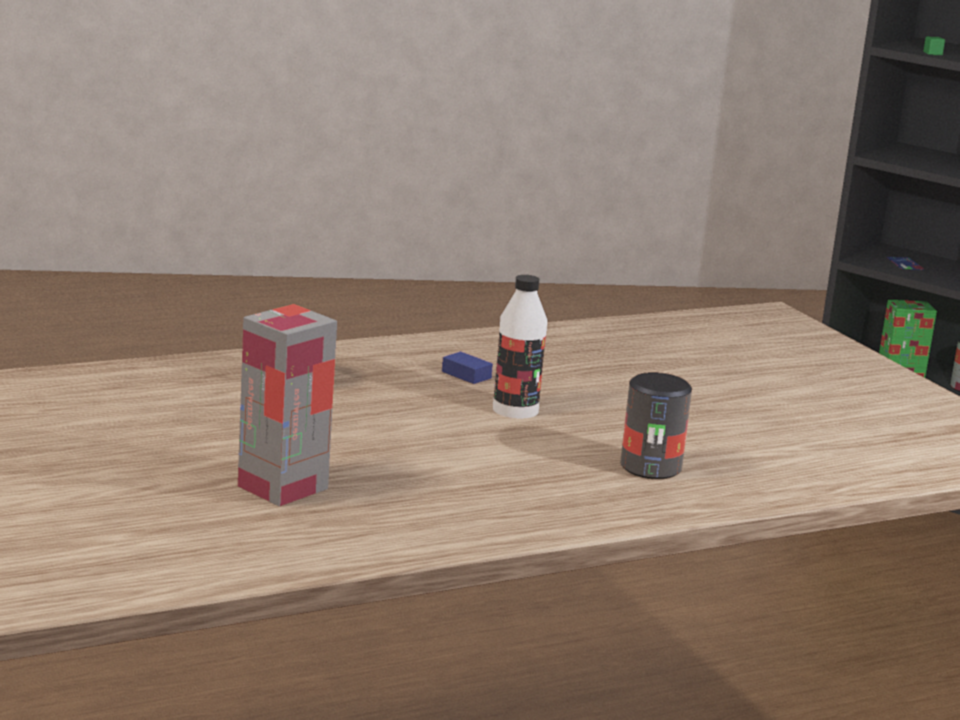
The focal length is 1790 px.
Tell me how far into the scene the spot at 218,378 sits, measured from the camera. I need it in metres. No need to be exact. 2.3
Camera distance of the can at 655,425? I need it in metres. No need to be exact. 2.1
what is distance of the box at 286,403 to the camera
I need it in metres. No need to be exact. 1.9
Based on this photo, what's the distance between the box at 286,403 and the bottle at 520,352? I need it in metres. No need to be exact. 0.4
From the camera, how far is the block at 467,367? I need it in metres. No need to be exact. 2.3
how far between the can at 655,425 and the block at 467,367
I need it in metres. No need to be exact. 0.4
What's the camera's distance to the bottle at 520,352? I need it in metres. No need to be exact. 2.2
